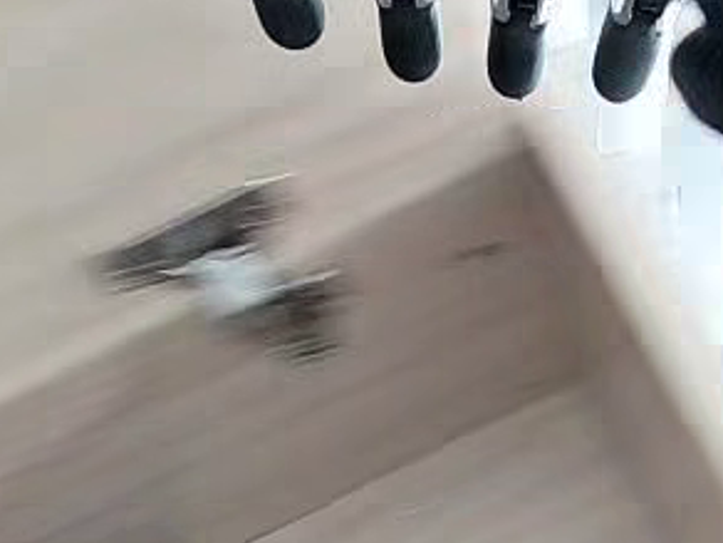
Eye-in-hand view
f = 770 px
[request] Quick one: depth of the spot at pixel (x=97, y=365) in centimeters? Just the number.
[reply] 28.1
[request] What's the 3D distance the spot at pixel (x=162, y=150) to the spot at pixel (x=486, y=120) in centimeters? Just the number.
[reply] 9.8
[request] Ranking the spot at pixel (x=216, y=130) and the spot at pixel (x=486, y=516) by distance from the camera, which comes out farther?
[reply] spot at pixel (x=486, y=516)
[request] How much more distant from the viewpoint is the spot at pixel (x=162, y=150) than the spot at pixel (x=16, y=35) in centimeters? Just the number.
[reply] 3.0
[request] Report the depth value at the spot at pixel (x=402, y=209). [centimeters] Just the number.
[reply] 26.4
